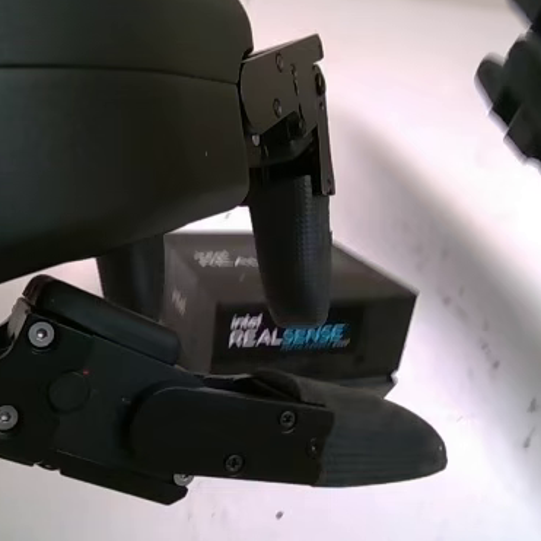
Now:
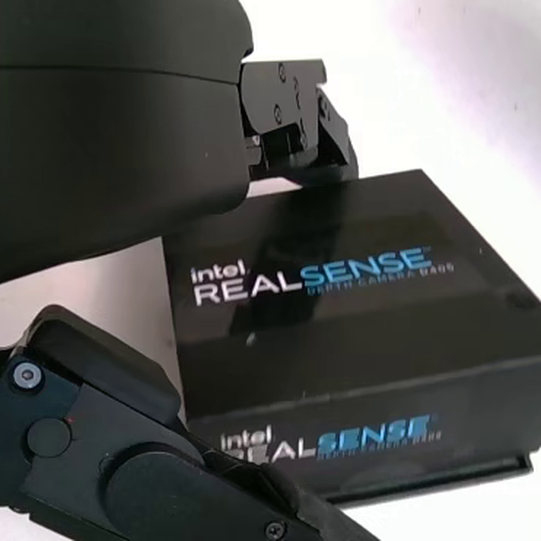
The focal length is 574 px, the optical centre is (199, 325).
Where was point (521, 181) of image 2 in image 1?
[386, 247]
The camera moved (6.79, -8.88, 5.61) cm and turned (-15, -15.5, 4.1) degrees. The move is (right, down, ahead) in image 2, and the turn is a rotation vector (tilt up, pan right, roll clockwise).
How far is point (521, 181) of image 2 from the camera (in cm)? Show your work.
In image 1: (386, 247)
Lens distortion: small
With the camera's turn undone = (386, 247) rotated by (15, 15.5, -4.1) degrees = (593, 36)
Shift in y = 36 − 181 = -145 px
Pixels from centre = 36 − 325 = -289 px
Depth = (focal length × move down − pixels from centre × move ahead) / shift = (574 × (-8.88) − (-289) × 5.61) / (-145) = (-5097.12 − (-1621.29)) / (-145) = -3475.83 / (-145) = 24.0 cm
